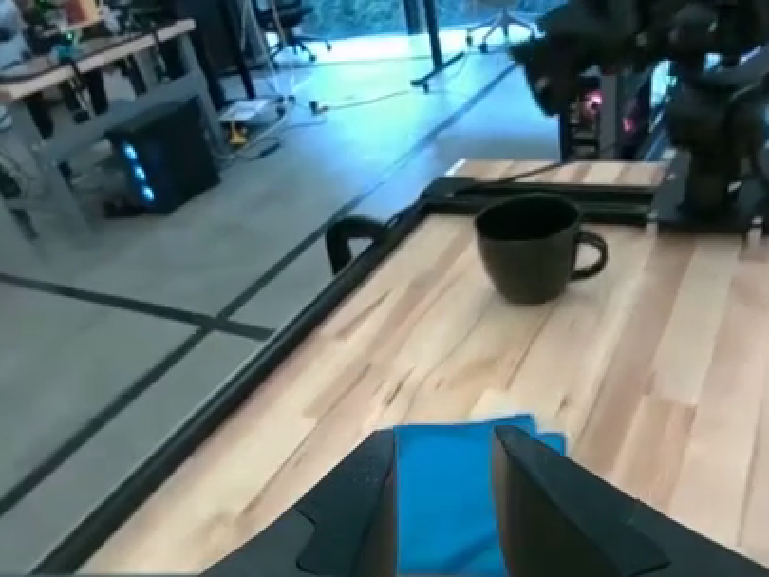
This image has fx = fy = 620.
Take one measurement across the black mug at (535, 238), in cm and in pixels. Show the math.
Actual size ~ 12.3 cm
Edges: (512, 197), (564, 290)
Apparent size = sqrt((564 - 512)**2 + (290 - 197)**2) = 107 px
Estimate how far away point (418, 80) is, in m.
4.819
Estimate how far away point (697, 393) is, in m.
0.524
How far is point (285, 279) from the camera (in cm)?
269.4
